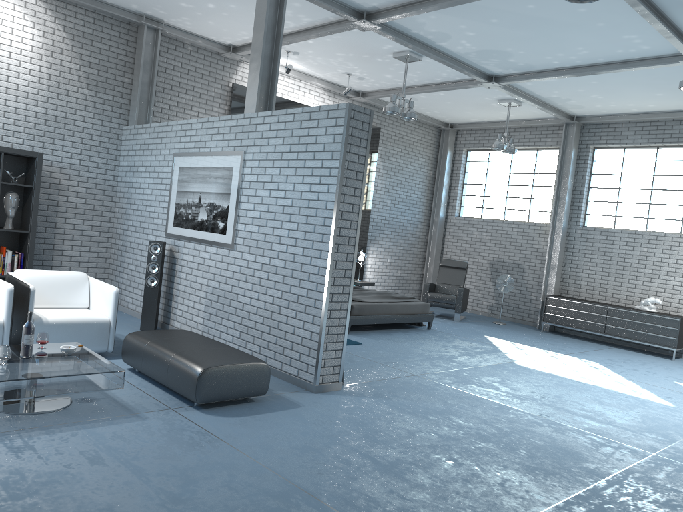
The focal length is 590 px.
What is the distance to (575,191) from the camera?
1105 cm

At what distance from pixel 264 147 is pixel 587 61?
15.3 ft

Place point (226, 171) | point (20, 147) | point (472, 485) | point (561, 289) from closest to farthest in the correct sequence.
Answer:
1. point (472, 485)
2. point (226, 171)
3. point (20, 147)
4. point (561, 289)

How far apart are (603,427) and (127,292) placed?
5.87m

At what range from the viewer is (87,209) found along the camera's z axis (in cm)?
801

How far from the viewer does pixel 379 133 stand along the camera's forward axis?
37.8ft

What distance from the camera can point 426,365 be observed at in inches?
267

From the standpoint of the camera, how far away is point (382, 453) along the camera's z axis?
389cm

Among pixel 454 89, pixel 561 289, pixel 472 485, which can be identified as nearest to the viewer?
pixel 472 485

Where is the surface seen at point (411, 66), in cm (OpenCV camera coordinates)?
(105, -286, 892)

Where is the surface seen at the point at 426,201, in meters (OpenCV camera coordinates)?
(1.87, -1.21, 13.02)

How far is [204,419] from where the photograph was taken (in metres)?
4.13

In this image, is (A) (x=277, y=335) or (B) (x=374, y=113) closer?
(A) (x=277, y=335)

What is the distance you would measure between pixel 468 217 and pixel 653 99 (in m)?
4.53

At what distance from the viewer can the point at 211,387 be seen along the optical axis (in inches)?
170

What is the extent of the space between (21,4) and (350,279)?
5.50 metres

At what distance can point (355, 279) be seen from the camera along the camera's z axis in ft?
36.9

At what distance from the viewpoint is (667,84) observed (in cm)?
834

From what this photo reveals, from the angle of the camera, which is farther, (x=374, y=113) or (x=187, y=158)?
(x=374, y=113)

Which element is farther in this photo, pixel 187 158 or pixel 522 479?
pixel 187 158

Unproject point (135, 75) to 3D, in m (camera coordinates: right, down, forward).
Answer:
(-2.81, -2.48, 8.09)

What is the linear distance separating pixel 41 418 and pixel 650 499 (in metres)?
3.86

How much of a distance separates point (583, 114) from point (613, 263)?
2722 millimetres
